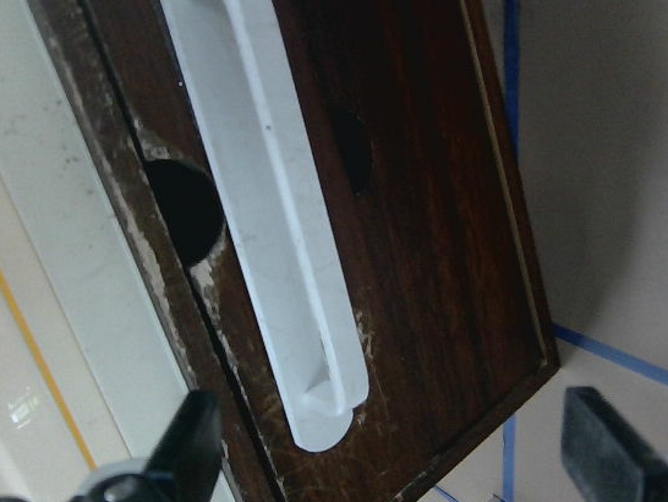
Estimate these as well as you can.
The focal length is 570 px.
Query: Camera distance of pixel 487,345? I need it in inches.
Result: 12.0 in
Query: Tell me how much more distant pixel 395,78 is than pixel 85,423. I need it in inches.
Result: 2.6 in
Query: I need to know which is nearer the camera, pixel 242,436 or pixel 622,251.
Result: pixel 242,436
Query: Which sits further from the lens, pixel 312,266 or pixel 444,97?
Result: pixel 444,97
Query: Let me check the distance from pixel 312,266 to pixel 395,78. I need it in inches.
Result: 4.4 in
Query: How far are pixel 242,436 and pixel 622,251 from each other? I need it in inches.
Result: 8.1 in
